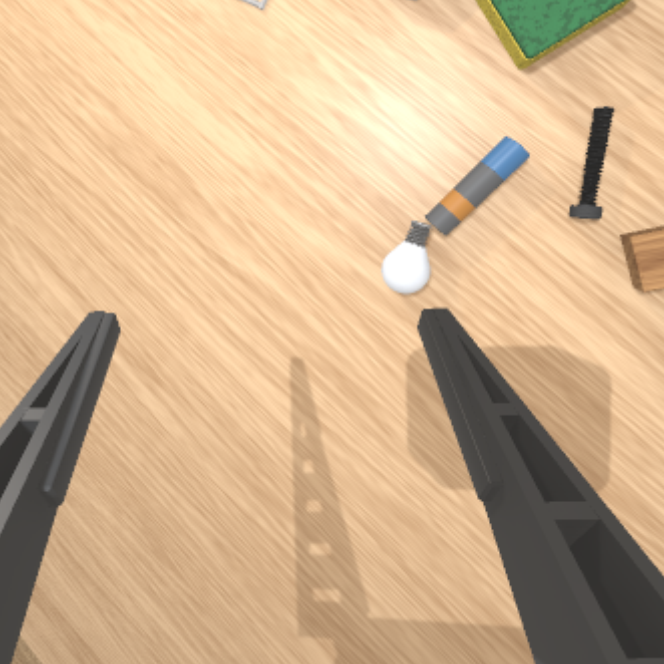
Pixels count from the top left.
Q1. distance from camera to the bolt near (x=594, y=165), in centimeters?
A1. I'd say 25.9 centimeters.

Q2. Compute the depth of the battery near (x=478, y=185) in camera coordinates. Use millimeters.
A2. The camera is 266 millimeters from the battery near (x=478, y=185).

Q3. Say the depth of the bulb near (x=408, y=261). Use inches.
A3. The bulb near (x=408, y=261) sits about 10.9 inches away.

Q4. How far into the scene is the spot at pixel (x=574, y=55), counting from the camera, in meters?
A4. Somewhere near 0.252 meters.

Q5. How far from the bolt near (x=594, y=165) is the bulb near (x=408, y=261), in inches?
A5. Best guess: 4.5 inches.

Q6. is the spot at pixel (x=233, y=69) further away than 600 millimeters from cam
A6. Nope.

